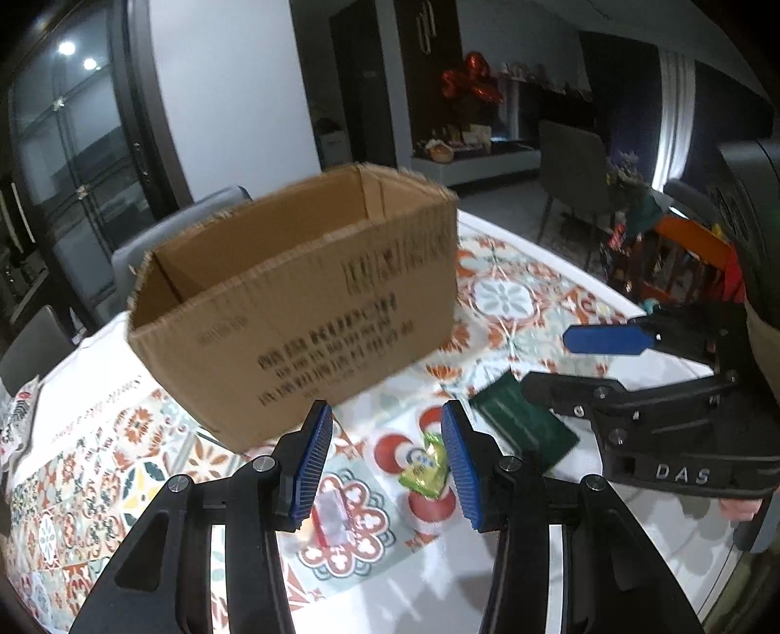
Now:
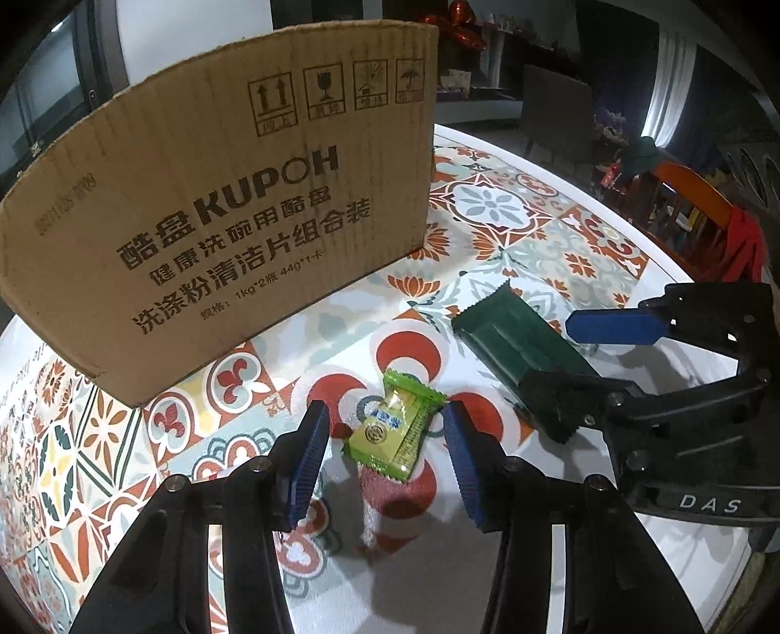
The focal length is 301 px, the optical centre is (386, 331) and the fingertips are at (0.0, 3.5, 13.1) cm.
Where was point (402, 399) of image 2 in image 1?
[436, 449]
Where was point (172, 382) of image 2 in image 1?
[270, 436]
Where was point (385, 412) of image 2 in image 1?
[425, 457]
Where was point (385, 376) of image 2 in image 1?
[424, 435]
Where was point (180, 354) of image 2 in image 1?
[283, 420]
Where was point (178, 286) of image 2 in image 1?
[292, 379]
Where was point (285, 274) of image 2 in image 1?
[359, 369]
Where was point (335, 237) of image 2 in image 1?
[392, 345]
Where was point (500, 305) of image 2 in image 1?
[503, 385]
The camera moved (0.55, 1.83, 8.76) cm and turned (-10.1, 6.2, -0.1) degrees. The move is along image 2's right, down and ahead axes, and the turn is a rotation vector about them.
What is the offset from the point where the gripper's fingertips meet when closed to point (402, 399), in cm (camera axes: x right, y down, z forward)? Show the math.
Same point in image 1: (436, 449)
Lens distortion: small
With the camera's turn undone = (436, 449) rotated by (10.1, -6.2, 0.1) degrees = (401, 390)
Shift in y = 390 - 399 = -9 px, too small to triangulate
Depth ~ 13.3 cm
Right of the camera = (x - centre x) * depth / focal length = (402 - 386) * 13.3 / 301 = 0.7 cm
Down from the camera = (y - centre y) * depth / focal length = (399 - 331) * 13.3 / 301 = 3.0 cm
Offset = (right, down, depth) - fingertips = (0.7, 3.0, 13.3) - (0.0, 3.5, 13.1) = (0.7, -0.5, 0.2) cm
Between the fingers? yes
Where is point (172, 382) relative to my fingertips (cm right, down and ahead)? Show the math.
Same point in image 1: (270, 436)
Lens distortion: too large to triangulate
Depth ~ 14.6 cm
Right of the camera ~ -12.9 cm
Down from the camera ~ 3.0 cm
Offset = (right, down, depth) - fingertips = (-12.9, 3.0, 14.6) - (0.0, 3.5, 13.1) = (-12.9, -0.5, 1.5) cm
Between the fingers? no
